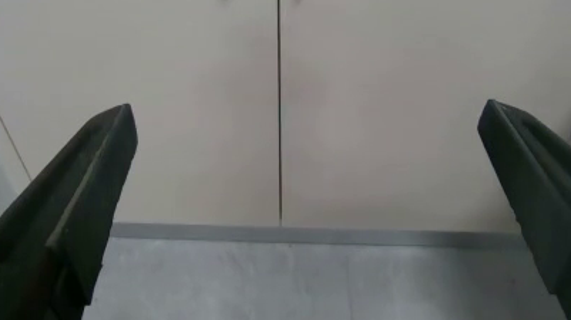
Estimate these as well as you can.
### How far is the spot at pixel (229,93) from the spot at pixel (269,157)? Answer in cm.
Close to 12.7 cm.

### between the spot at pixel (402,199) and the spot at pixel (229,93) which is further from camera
It's the spot at pixel (402,199).

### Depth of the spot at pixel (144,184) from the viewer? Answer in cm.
Close to 73.5 cm.

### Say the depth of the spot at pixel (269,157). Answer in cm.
69.3 cm or so.

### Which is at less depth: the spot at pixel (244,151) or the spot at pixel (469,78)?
The nearer one is the spot at pixel (469,78).

